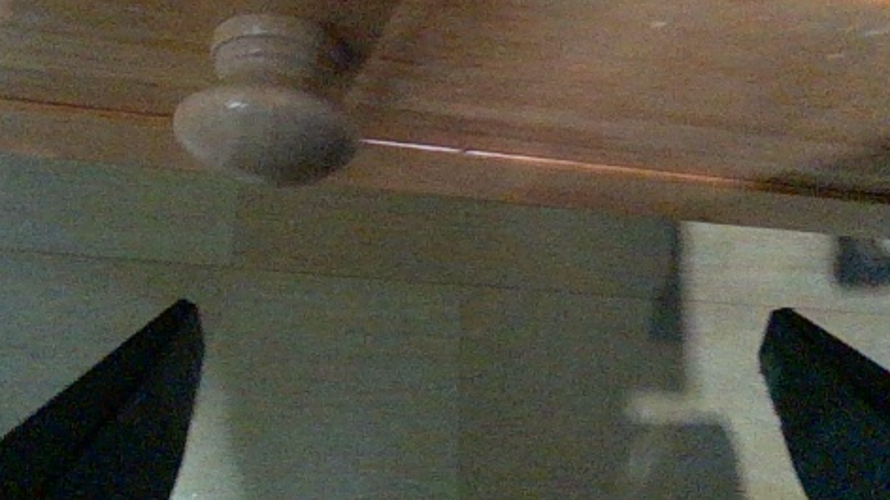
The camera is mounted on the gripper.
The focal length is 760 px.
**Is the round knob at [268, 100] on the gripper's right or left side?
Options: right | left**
left

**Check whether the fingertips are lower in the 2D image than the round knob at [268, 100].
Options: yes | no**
yes

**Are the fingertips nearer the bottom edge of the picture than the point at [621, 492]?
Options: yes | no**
no

